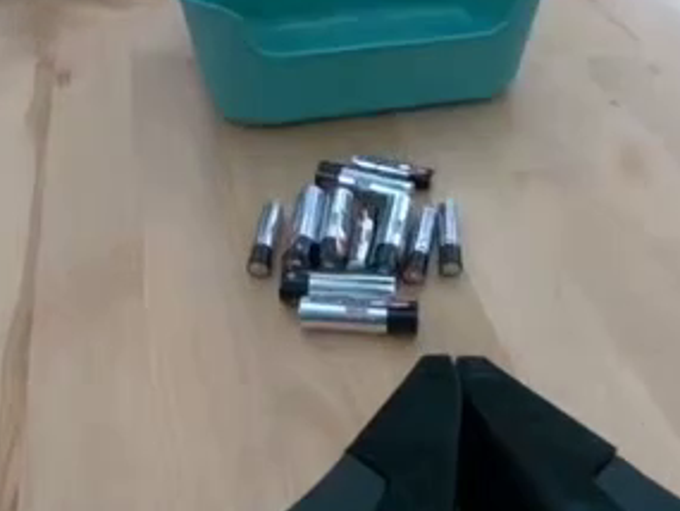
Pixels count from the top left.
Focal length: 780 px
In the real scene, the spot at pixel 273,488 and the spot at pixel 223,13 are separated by 0.233 m, point to point.
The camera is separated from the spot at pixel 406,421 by 0.081 m.
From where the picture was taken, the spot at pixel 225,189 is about 0.393 m away.
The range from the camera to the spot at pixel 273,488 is 0.270 m.
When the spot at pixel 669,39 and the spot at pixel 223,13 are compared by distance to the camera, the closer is the spot at pixel 223,13.
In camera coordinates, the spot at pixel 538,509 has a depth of 0.065 m.
